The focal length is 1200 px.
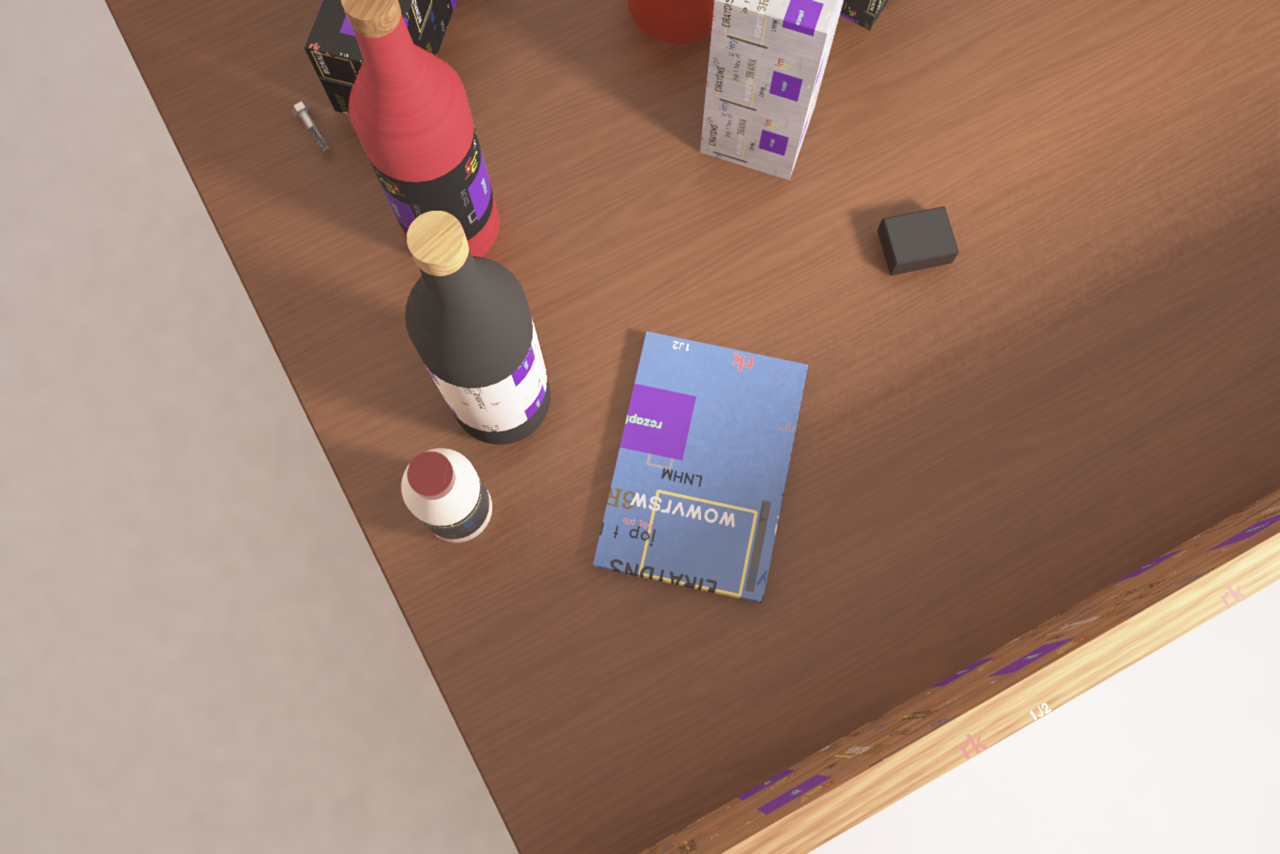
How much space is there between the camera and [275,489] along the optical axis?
1545mm

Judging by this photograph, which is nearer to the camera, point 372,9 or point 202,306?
point 372,9

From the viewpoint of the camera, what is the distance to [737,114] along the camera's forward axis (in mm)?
896

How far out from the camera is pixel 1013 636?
0.873m

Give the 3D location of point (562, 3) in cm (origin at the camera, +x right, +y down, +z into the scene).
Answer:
(-6.5, -35.6, 100.8)

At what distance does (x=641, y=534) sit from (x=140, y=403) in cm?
96.1

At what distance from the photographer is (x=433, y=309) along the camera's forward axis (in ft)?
2.277

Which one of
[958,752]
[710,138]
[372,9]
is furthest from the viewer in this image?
[710,138]

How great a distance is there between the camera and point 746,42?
80.5 centimetres

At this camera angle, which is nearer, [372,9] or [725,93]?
[372,9]

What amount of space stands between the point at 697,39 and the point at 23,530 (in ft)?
3.579

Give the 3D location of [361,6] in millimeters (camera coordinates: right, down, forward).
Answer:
(-154, -233, 664)

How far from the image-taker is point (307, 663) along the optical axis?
148.9cm

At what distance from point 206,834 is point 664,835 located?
32.64 inches

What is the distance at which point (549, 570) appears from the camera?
2.909 feet

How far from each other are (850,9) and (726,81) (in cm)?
19.7

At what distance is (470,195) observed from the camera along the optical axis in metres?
0.855
